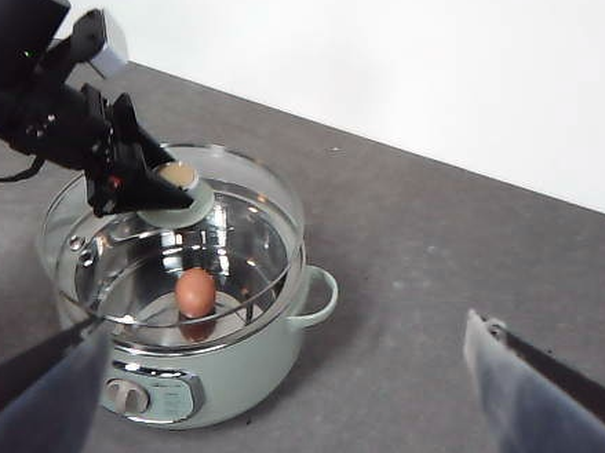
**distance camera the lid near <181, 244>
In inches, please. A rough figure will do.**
27 inches

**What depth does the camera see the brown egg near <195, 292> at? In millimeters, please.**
622 millimeters

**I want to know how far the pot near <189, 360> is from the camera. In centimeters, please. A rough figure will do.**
52 centimeters

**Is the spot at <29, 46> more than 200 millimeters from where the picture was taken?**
yep

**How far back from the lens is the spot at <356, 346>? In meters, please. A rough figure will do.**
0.69 meters

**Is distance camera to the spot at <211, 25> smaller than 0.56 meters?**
nope

